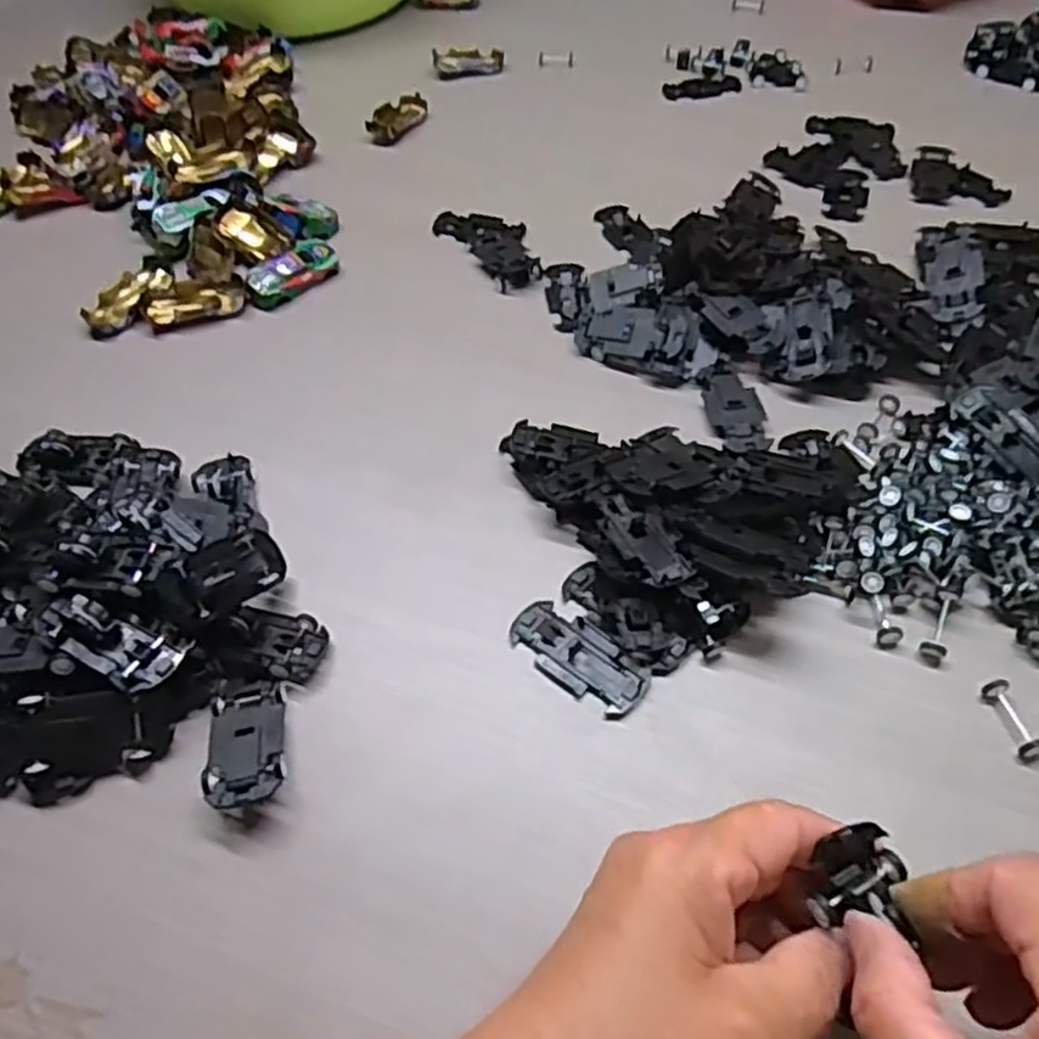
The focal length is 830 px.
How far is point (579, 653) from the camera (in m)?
0.363
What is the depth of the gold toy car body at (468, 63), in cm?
72.9
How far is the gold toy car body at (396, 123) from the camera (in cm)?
67.3
